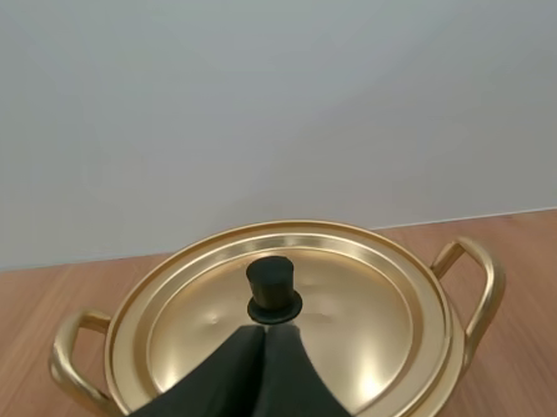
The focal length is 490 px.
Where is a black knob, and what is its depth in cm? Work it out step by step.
Location: (272, 286)
Endpoints: (252, 291), (295, 289)
Size in pixels = sqrt((295 - 252)^2 + (291 - 289)^2) = 43 px
Actual size ≈ 2.1 cm
Depth = focal length * actual size / size in pixels = 490 * 2.1 / 43 = 23.9 cm
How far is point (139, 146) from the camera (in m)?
0.393
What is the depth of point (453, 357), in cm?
21.3
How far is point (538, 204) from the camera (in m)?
0.451
